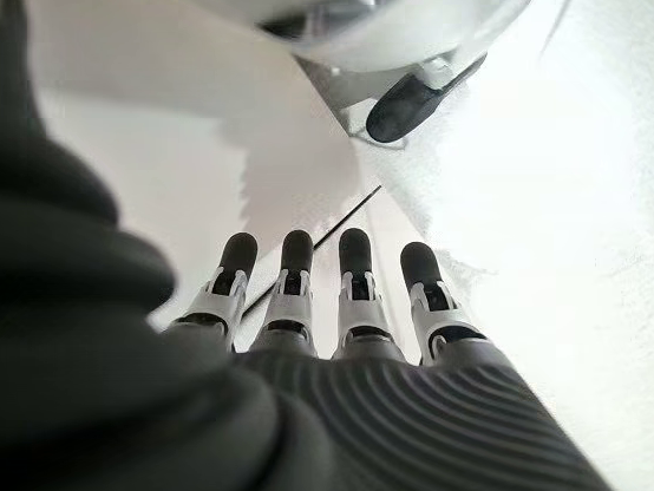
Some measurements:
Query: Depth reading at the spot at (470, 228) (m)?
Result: Depth: 0.555 m.
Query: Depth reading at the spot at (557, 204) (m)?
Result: Depth: 0.517 m.
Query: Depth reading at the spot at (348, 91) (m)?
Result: Depth: 0.543 m.
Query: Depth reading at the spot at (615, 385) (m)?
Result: Depth: 0.559 m.
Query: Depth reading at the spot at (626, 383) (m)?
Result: Depth: 0.555 m.
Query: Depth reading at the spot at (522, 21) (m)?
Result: Depth: 0.466 m.
